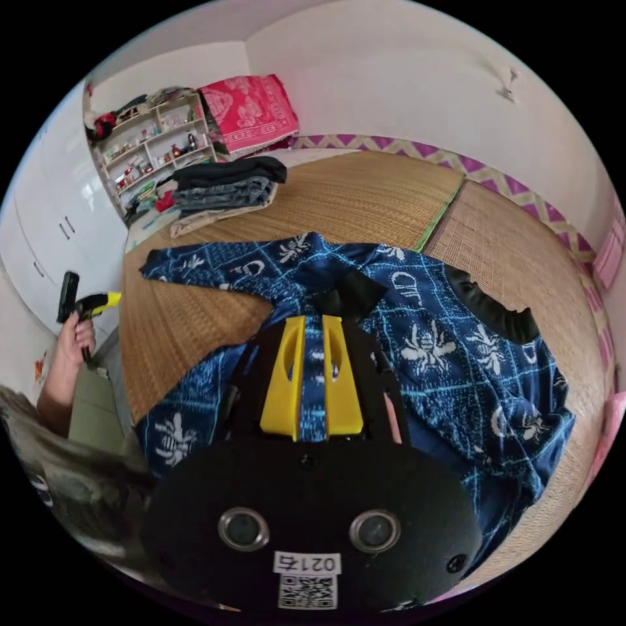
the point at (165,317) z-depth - 36.3 cm
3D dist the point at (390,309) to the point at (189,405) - 38.0 cm
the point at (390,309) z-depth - 31.1 cm
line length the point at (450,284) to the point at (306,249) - 34.0 cm
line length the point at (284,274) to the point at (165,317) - 31.3 cm
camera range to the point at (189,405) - 24.2 cm
